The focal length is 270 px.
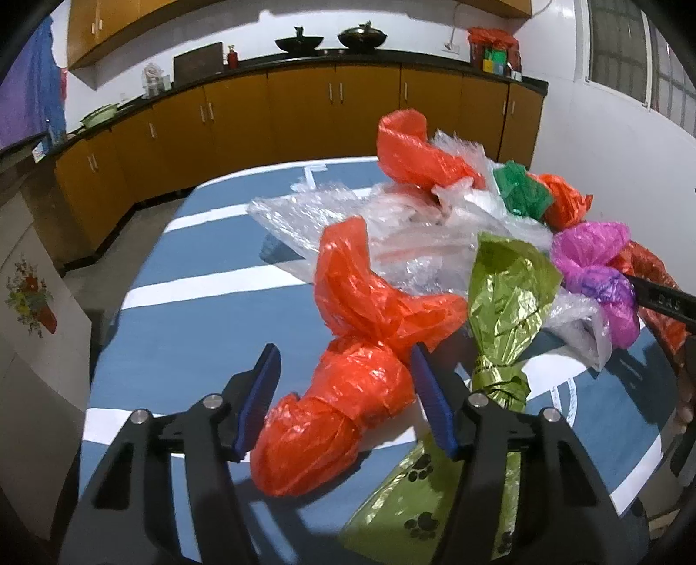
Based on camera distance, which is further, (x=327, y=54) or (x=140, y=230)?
(x=140, y=230)

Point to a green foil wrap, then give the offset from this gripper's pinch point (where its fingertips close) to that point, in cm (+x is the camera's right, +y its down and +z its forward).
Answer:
(505, 304), offset (9.4, -2.3, 0.7)

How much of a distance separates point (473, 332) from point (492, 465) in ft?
0.317

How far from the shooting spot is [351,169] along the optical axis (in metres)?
0.383

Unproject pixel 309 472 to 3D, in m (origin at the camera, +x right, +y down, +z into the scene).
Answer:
(-0.014, 0.073, 0.085)

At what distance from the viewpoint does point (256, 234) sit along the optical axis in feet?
0.866

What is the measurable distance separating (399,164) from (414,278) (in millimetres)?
100

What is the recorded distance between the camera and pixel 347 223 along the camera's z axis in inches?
5.16

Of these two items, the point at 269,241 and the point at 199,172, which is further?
the point at 199,172

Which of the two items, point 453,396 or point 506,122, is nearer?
point 453,396

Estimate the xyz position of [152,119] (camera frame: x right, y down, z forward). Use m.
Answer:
(-1.205, -1.025, 1.084)

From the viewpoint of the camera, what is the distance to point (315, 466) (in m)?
0.086

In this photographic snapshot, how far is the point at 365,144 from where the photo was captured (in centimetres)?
149.4

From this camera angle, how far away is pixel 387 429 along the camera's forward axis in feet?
0.424

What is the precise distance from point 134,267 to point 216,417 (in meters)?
1.461

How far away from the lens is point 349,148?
1507 millimetres

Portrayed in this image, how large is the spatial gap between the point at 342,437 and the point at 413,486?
0.042 metres

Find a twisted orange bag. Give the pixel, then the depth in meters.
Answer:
(348,391), 0.101 meters

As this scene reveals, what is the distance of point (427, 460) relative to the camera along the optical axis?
98mm
